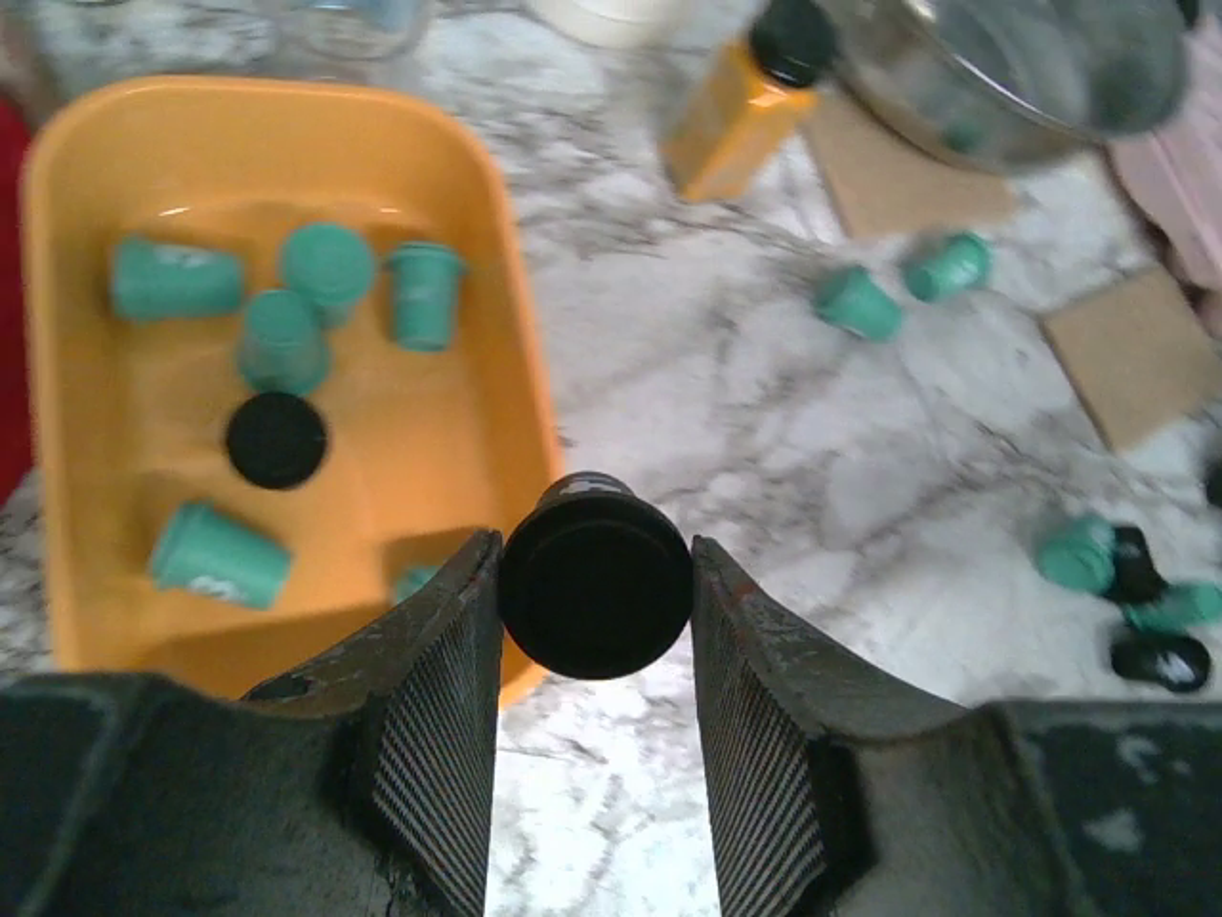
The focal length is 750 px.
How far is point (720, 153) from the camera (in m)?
0.378
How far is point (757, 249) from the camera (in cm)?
42.8
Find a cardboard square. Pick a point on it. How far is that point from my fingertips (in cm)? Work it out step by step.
Where the fingertips would meet: pixel (579, 551), depth ~ 15.0 cm
Cardboard square: pixel (1135, 352), depth ~ 51.2 cm
Forward = object depth - fingertip depth = 51.2 - 15.0 = 36.2 cm
Right of the fingertips ~ 36.9 cm
Down from the fingertips ~ -9.3 cm
Straight-line distance = sqrt(forward**2 + right**2 + down**2) = sqrt(36.2**2 + 36.9**2 + (-9.3)**2) = 52.5 cm
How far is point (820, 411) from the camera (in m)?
0.412
